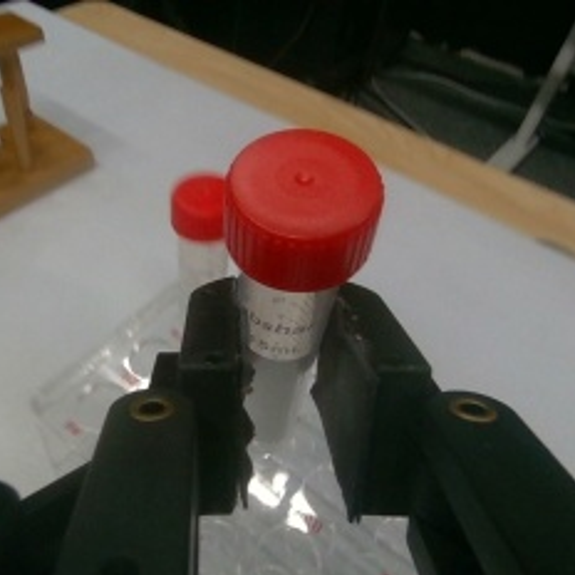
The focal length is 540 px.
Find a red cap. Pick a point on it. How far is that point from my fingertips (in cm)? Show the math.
Where the fingertips would meet: at (269, 328), depth ≈ 11.2 cm
Red cap: at (306, 192), depth ≈ 5.7 cm
Ahead = object depth - fingertip depth = 5.7 - 11.2 = -5.5 cm
Right of the fingertips ≈ 0.0 cm
Down from the fingertips ≈ -1.8 cm
Distance = √(ahead² + right² + down²) = √((-5.5)² + 0.0² + (-1.8)²) = 5.8 cm
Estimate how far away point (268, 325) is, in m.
0.078
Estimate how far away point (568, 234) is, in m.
0.389
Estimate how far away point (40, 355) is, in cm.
26.6
